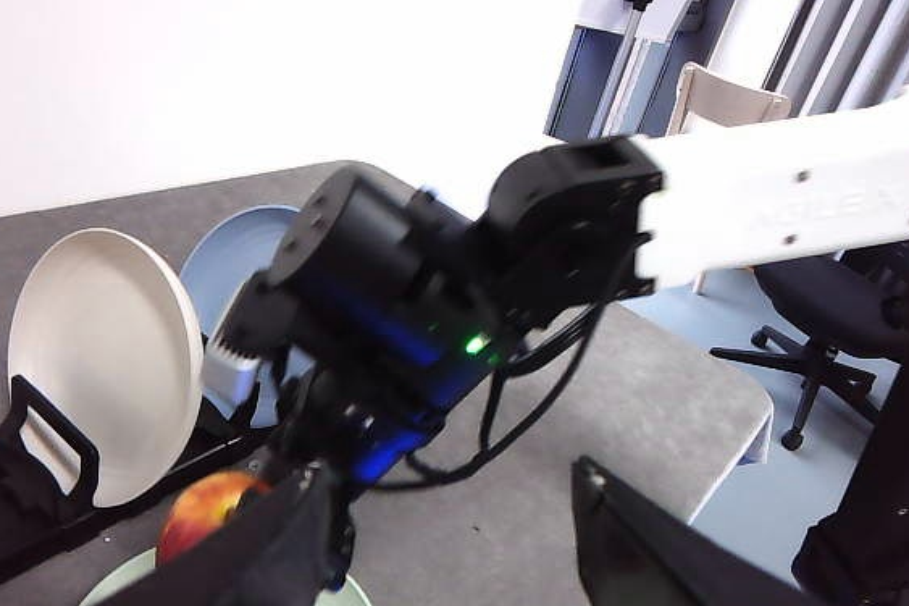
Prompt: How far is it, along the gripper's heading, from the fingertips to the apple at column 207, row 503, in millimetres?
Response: roughly 209 millimetres

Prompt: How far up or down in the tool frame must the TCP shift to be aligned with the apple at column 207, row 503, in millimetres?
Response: down by 142 millimetres

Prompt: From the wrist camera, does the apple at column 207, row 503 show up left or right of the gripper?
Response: left

